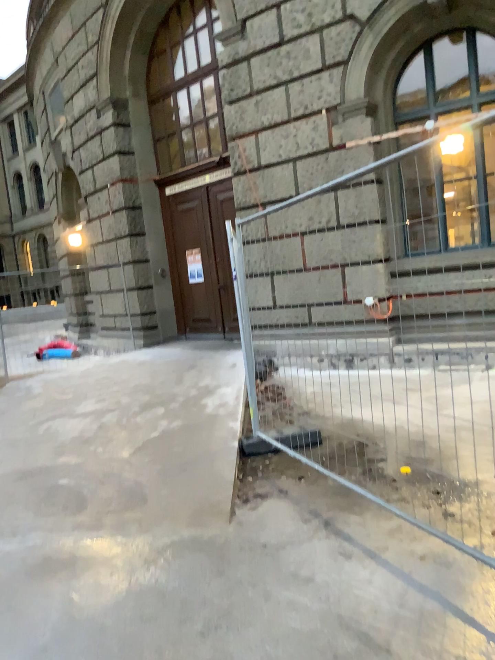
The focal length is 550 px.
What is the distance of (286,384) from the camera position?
399cm

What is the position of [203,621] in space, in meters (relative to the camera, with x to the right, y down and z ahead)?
(-0.18, 1.28, 2.34)

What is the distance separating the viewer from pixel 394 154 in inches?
99.8

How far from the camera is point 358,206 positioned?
9.57 feet

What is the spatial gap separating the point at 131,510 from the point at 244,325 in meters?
1.72

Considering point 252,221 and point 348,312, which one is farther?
point 252,221

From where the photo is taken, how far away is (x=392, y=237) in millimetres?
2658

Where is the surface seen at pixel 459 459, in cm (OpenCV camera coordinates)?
(95, 61, 244)

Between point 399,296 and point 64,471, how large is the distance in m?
3.15

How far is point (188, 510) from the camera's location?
3.53m

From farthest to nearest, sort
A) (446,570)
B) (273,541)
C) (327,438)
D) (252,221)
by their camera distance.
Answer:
1. (252,221)
2. (327,438)
3. (273,541)
4. (446,570)

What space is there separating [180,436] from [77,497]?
1.23m

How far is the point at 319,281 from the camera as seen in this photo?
340 centimetres

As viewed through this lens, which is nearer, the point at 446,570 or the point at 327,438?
the point at 446,570

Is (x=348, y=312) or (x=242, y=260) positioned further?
(x=242, y=260)

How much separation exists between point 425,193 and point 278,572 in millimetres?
1920

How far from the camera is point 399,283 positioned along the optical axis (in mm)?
2648

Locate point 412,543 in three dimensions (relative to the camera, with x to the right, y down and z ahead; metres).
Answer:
(0.87, 1.15, 2.85)

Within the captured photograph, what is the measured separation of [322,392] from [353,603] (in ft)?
4.60

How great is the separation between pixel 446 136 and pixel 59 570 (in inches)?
112

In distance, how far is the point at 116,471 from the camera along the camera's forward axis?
4324mm

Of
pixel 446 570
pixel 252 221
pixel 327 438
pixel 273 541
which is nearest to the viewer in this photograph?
pixel 446 570

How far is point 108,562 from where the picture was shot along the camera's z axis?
9.71ft
